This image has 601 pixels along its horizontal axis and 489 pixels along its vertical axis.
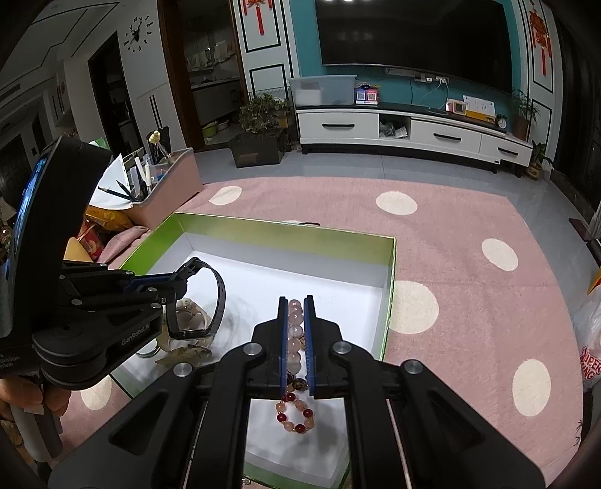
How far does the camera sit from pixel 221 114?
2888 mm

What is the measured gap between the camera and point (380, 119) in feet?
4.79

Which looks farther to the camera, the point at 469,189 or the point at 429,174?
the point at 429,174

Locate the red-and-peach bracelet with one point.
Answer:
[295, 415]

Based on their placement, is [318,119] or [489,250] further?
[318,119]

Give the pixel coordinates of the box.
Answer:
(386, 301)

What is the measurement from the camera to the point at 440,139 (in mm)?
1325

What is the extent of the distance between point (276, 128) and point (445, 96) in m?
1.44

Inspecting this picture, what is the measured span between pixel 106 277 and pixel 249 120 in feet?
6.20

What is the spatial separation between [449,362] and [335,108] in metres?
1.64

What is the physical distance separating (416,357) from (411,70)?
6.498ft

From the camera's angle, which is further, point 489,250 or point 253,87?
point 253,87

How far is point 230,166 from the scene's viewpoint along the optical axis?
1.78 metres

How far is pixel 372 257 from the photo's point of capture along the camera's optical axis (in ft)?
0.70

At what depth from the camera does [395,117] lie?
143.8 cm

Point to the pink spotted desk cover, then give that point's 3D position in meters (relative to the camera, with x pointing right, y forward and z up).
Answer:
(469,210), at (0.301, 0.318, 0.058)

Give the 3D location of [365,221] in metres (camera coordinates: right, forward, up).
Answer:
(0.102, 0.332, 0.033)

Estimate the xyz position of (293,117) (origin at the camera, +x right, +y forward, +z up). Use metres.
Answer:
(-0.029, 1.693, 1.032)

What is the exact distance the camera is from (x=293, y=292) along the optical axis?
24.9 centimetres

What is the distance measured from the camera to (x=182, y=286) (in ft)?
0.59
